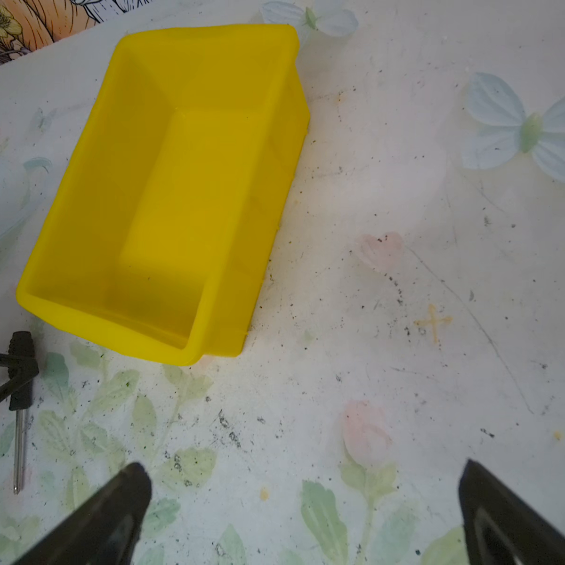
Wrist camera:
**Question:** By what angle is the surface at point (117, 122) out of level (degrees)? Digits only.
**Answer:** 88

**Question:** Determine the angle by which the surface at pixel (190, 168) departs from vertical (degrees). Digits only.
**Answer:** 89

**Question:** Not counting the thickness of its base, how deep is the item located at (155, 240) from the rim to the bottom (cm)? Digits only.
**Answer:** 7.3

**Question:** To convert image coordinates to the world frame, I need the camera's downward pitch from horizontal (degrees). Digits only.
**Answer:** 64

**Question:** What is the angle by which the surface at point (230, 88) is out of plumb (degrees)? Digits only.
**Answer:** 3

